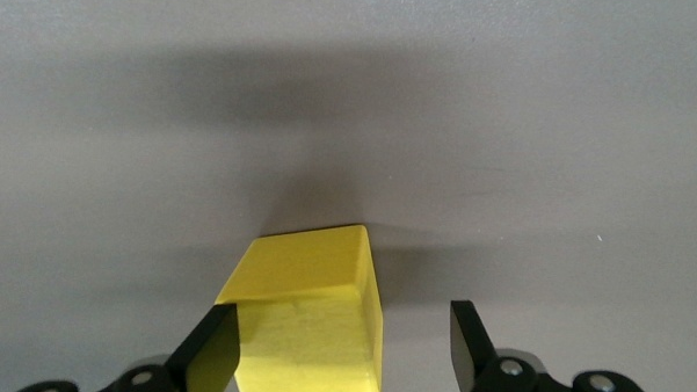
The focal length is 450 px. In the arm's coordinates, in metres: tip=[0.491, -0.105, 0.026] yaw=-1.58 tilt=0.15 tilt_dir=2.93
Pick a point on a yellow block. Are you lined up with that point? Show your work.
Yellow block: at (303, 290)
Spot straight below the gripper: (344, 317)
Offset right in the picture ≈ -0.011 m
Offset up in the picture ≈ 0.020 m
Picture right, in the arm's axes = (cos(yaw), sin(yaw)) = (cos(-1.58), sin(-1.58)) = (-0.009, -1.000)
Picture up, in the arm's axes = (-sin(yaw), cos(yaw)) = (1.000, -0.009)
Move = offset right × picture right + offset up × picture up = -0.011 × (-0.009, -1.000) + 0.020 × (1.000, -0.009) = (0.020, 0.011) m
Target = tip + move = (0.491, -0.105) + (0.020, 0.011) = (0.511, -0.094) m
Length of the move = √(0.020² + 0.011²) = 0.023 m
Lined up (within 0.02 m)? 0.023 ≥ 0.02, so no
